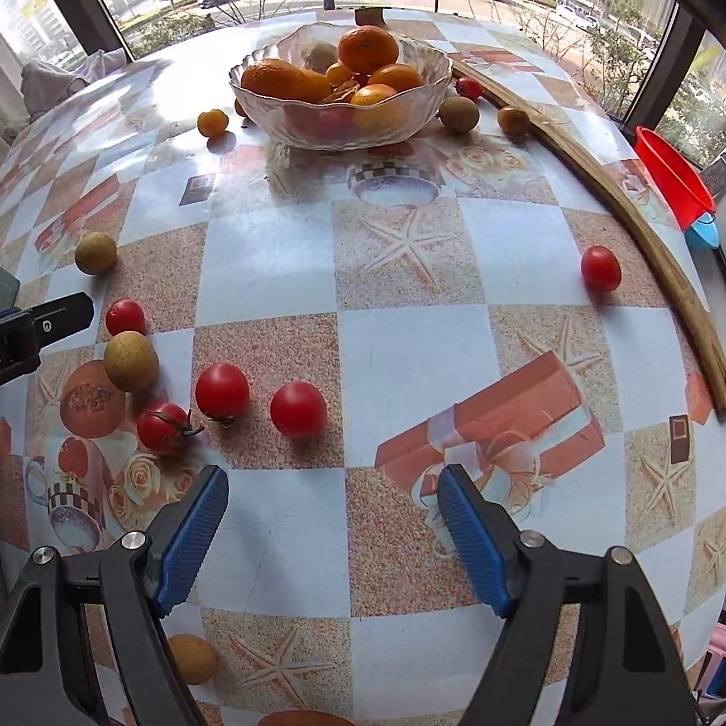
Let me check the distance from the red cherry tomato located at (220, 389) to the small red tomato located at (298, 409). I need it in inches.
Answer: 1.2 in.
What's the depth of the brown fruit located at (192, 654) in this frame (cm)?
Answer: 10.0 cm.
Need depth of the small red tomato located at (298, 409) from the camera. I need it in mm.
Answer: 117 mm.
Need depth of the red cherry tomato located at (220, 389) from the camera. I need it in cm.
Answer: 12.2 cm.
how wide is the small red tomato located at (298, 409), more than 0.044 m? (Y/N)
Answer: N.
